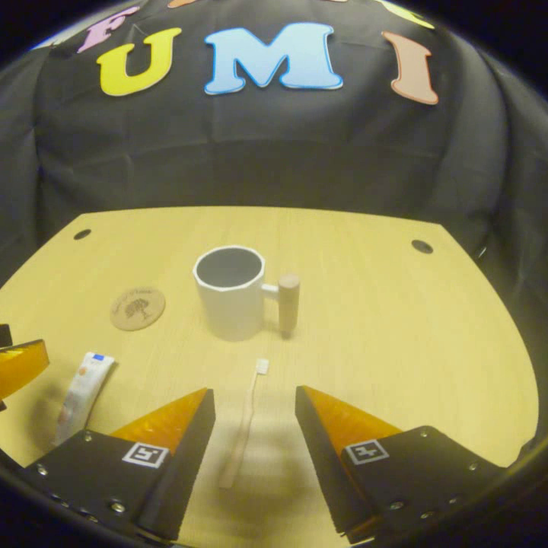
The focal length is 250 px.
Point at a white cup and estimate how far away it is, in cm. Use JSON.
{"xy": [230, 267], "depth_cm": 27.3}
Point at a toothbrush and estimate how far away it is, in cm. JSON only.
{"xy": [230, 470], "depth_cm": 18.0}
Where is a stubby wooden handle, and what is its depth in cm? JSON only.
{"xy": [288, 280], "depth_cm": 22.2}
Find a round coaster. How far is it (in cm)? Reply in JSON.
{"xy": [138, 305], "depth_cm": 33.8}
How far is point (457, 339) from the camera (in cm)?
28.8
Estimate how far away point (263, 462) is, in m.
0.187
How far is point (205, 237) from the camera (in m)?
0.498
